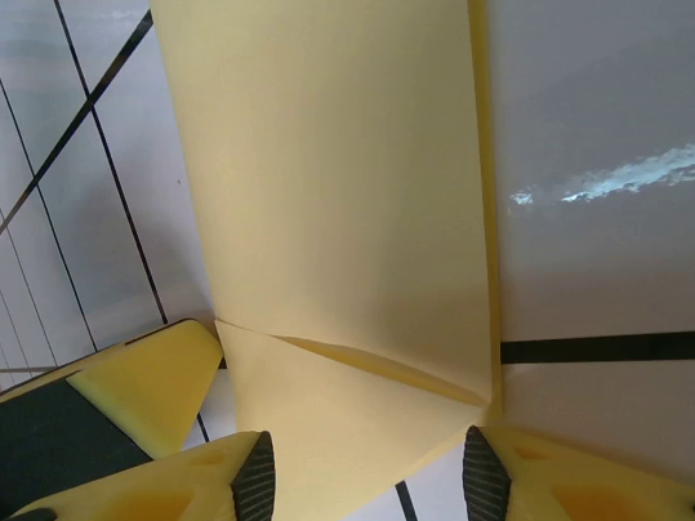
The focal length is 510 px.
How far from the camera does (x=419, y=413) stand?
0.105m

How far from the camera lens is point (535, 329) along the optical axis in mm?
82

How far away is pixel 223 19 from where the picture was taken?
117 millimetres

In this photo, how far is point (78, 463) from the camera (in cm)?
12.6

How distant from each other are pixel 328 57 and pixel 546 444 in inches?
3.10

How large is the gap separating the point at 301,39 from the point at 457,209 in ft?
0.156

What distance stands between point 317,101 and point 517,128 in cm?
4.4

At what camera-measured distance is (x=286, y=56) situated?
0.346 ft

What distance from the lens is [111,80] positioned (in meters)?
0.167

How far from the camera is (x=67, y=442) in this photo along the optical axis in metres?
0.126

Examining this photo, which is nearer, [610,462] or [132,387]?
[610,462]

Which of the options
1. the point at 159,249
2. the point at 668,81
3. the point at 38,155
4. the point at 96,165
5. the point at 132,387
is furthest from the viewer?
the point at 38,155

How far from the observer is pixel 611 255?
0.070 m

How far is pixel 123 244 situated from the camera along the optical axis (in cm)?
19.7

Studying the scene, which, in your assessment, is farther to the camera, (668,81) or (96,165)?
(96,165)

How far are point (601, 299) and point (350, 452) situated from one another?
7.6 centimetres

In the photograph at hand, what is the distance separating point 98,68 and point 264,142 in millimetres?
91

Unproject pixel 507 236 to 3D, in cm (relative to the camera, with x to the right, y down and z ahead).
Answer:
(2.6, -0.4, 8.1)

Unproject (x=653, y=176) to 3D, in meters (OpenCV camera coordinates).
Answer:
(0.039, -0.011, 0.064)

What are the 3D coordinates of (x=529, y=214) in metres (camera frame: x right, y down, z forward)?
(0.028, -0.007, 0.077)

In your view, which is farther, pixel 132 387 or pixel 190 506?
pixel 132 387

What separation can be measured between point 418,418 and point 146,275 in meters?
0.125

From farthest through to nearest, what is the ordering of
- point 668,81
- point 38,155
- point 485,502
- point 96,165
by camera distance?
1. point 38,155
2. point 96,165
3. point 485,502
4. point 668,81
